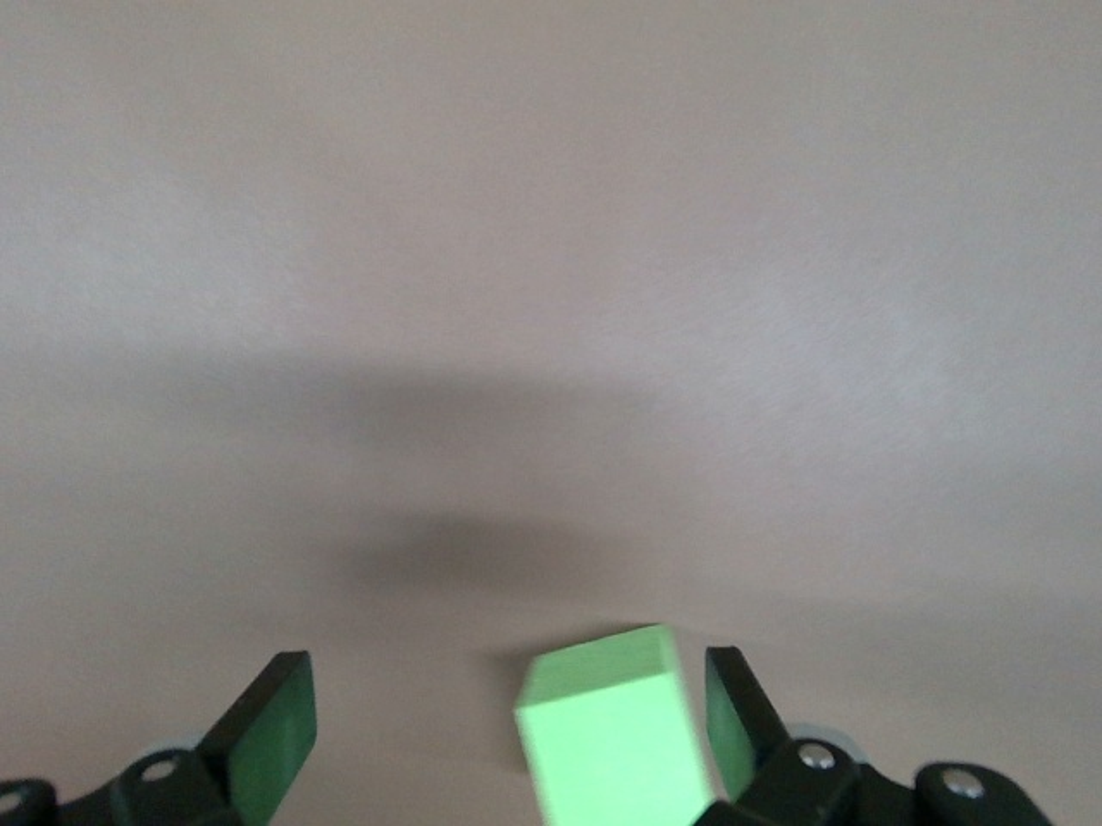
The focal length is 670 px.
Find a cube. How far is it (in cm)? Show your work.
Location: (610, 740)
Endpoints: (527, 760), (692, 718)
Apparent size = sqrt((692 - 527)**2 + (760 - 718)**2) = 170 px
Real size ~ 6.3 cm
Distance from the camera = focal length * real size / apparent size = 670 * 6.3 / 170 = 24.8 cm
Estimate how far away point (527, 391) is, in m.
0.298
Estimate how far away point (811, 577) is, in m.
0.293
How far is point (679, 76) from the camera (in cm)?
28.5
